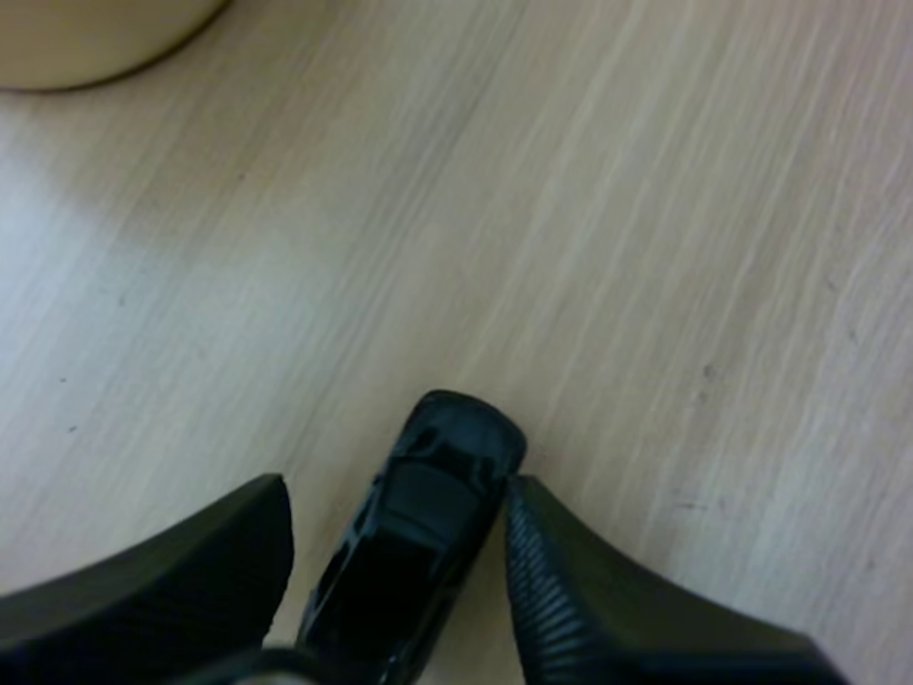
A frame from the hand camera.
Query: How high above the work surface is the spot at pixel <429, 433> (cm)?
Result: Roughly 1.5 centimeters
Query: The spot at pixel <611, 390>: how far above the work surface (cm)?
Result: Roughly 0.0 centimeters
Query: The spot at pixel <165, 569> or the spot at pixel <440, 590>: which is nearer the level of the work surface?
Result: The spot at pixel <440, 590>
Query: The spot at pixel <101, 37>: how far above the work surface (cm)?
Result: Roughly 2.0 centimeters
